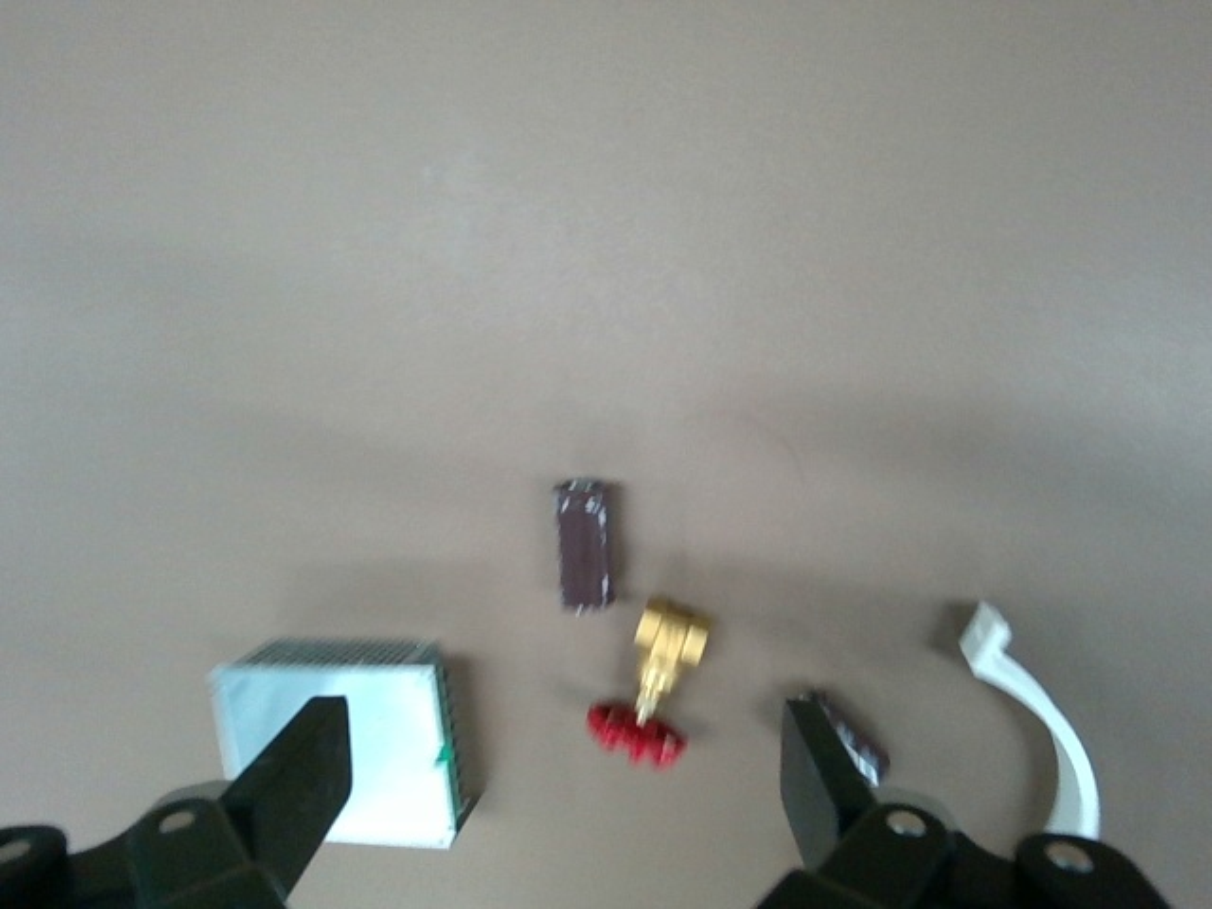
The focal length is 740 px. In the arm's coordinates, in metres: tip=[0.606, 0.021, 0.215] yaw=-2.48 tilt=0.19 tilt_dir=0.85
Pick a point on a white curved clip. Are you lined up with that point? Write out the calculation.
White curved clip: at (987, 635)
Going straight down, the gripper lands at: (670, 532)
Offset right in the image ~ 0.147 m
Offset up in the image ~ -0.041 m
Image right, in the arm's axes = (cos(yaw), sin(yaw)) = (cos(-2.48), sin(-2.48)) = (-0.789, -0.614)
Image up, in the arm's axes = (-sin(yaw), cos(yaw)) = (0.614, -0.789)
Move = offset right * image right + offset up * image up = 0.147 * (-0.789, -0.614) + (-0.041) * (0.614, -0.789) = (-0.141, -0.058) m
New position = tip + move = (0.606, 0.021) + (-0.141, -0.058) = (0.465, -0.037) m
Distance to move = sqrt((-0.141)**2 + (-0.058)**2) = 0.152 m
Lined up (within 0.02 m)? 0.152 >= 0.02, so no
